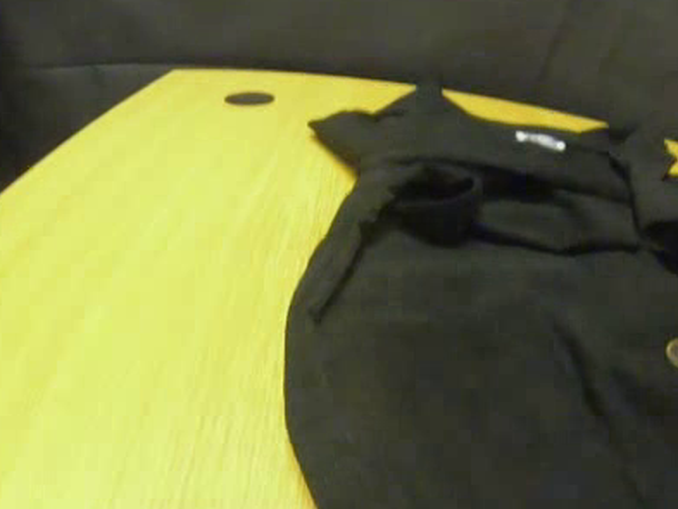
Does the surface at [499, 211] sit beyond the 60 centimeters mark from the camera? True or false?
False.
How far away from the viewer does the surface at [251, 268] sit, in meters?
0.29 meters.
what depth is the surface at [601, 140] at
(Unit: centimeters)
51 centimeters.
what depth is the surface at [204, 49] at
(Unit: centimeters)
70 centimeters.
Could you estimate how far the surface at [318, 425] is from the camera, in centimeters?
19 centimeters.
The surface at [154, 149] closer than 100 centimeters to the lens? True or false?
True.
